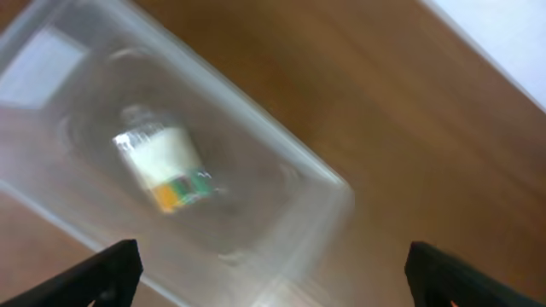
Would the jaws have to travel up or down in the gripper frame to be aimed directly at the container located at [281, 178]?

Down

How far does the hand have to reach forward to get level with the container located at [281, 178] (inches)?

About 9.8 inches

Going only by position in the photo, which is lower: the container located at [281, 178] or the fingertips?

The fingertips

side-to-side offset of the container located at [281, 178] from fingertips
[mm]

13 millimetres to the right

